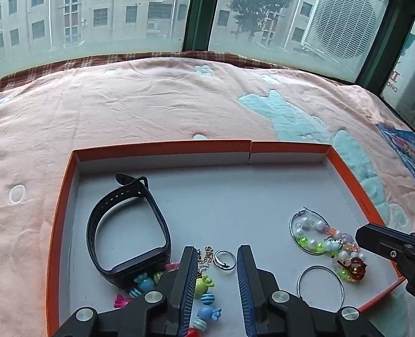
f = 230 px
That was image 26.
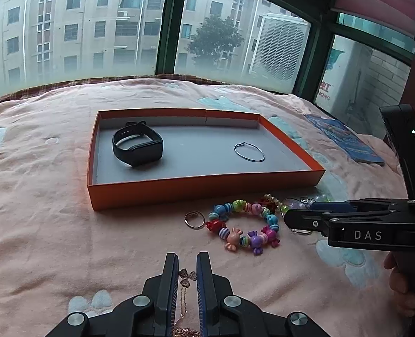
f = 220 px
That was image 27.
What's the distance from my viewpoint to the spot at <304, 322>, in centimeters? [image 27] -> That's 5.7 cm.
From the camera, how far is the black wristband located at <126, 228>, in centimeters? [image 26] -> Somewhere near 17.9 cm.
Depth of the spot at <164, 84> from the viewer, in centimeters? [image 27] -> Its depth is about 57.2 cm.
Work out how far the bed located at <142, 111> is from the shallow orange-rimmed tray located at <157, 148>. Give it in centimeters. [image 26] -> My estimate is 11.6 cm.
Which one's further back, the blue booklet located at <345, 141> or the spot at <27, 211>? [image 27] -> The more distant is the blue booklet located at <345, 141>.
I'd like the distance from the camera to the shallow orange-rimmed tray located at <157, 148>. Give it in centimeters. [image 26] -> Roughly 22.0 cm from the viewpoint.
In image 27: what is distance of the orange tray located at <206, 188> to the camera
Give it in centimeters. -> About 21.4 cm from the camera.
